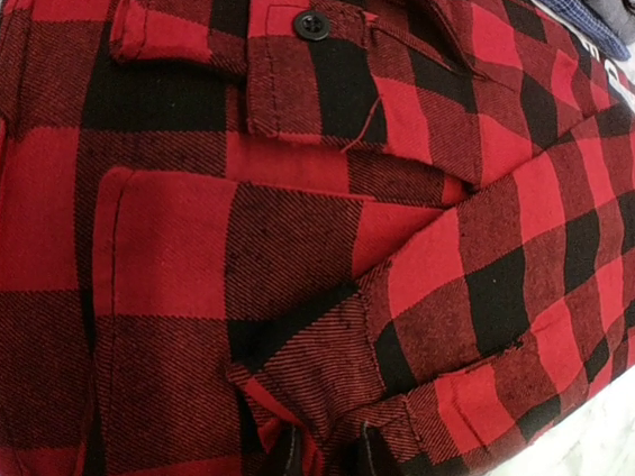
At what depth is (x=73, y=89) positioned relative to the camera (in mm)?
79

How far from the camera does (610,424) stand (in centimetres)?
20.6

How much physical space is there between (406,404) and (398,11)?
0.146m

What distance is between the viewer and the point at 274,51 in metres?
0.104

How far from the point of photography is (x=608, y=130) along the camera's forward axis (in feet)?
0.630

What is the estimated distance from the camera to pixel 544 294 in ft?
0.502

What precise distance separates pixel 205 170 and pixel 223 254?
2.2cm

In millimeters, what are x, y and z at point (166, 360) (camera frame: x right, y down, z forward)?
(-36, 29, 83)

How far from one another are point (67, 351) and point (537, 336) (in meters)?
0.176

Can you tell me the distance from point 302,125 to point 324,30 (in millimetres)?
38

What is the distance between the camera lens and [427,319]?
12.2 centimetres

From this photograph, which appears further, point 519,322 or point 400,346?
point 519,322

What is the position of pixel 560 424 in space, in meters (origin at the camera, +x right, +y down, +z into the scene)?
(0.141, 0.108, 0.170)

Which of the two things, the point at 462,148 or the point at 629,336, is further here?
the point at 629,336

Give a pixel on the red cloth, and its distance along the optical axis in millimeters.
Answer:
(332, 385), 99 millimeters

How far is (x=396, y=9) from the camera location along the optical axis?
0.433 feet

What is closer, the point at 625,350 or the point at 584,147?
the point at 584,147

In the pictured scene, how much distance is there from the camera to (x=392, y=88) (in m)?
0.121
